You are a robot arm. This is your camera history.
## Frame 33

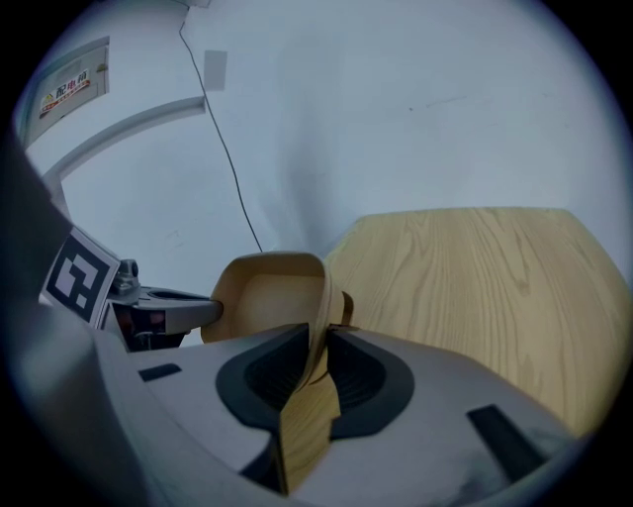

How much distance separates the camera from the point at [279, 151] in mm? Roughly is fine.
about 474 mm
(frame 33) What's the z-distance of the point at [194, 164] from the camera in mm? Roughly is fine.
about 442 mm
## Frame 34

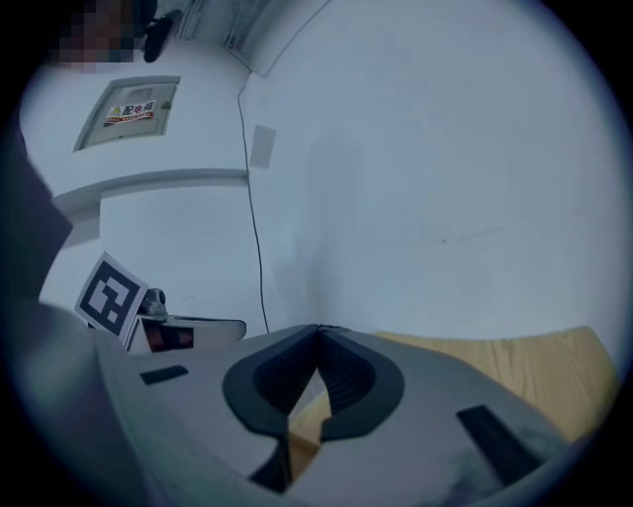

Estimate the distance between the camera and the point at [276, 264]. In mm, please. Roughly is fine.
about 741 mm
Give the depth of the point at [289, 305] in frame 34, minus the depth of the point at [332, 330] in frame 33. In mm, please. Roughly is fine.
649 mm
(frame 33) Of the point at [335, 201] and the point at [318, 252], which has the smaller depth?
the point at [335, 201]
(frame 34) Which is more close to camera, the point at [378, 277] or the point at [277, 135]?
the point at [378, 277]
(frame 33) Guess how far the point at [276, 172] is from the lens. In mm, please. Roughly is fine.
about 544 mm
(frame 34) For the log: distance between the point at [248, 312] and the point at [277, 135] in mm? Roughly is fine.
about 818 mm
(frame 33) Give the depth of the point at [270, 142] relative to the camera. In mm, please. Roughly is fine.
about 469 mm
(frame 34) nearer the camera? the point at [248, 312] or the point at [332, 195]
the point at [332, 195]
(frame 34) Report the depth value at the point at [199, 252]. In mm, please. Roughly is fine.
about 499 mm
